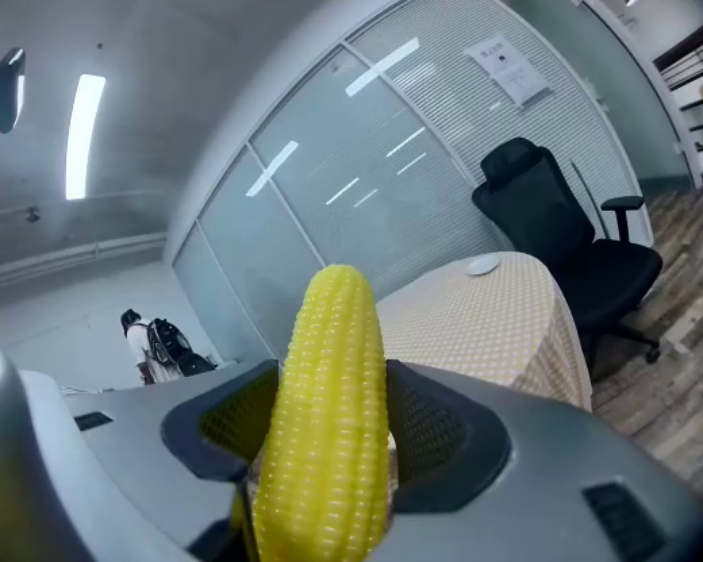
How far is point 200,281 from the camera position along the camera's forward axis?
2.078 metres

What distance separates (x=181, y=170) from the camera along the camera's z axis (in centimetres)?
167.9

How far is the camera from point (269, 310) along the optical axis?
1.790 meters

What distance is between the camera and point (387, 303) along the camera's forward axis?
44.24 inches

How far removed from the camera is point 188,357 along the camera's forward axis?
1.396 metres

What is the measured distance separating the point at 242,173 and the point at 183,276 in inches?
68.97

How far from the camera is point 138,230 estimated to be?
195.3cm

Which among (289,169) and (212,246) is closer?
(289,169)

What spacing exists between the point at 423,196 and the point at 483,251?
1.575ft

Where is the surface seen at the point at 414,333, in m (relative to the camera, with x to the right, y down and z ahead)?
(0.202, 0.167, 0.647)

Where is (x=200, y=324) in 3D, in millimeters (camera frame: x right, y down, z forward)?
(-2041, 644, 2367)

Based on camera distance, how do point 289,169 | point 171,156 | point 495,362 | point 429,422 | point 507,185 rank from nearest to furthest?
point 429,422 → point 495,362 → point 507,185 → point 289,169 → point 171,156

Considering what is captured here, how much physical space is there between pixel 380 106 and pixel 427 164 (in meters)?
0.479

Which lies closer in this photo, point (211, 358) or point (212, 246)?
point (212, 246)

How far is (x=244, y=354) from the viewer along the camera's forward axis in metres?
2.168

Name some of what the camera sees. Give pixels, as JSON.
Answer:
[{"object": "corn", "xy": [329, 419]}]

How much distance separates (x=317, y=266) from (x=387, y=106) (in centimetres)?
118.5

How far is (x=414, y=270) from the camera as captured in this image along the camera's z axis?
1.280m
